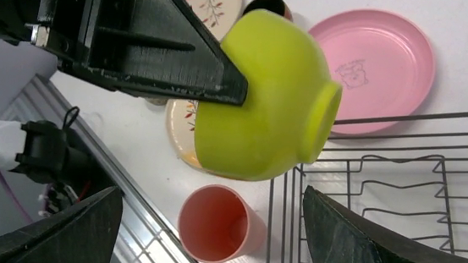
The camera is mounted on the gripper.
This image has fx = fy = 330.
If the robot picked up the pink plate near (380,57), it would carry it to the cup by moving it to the left in the frame.
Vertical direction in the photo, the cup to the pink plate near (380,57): up.
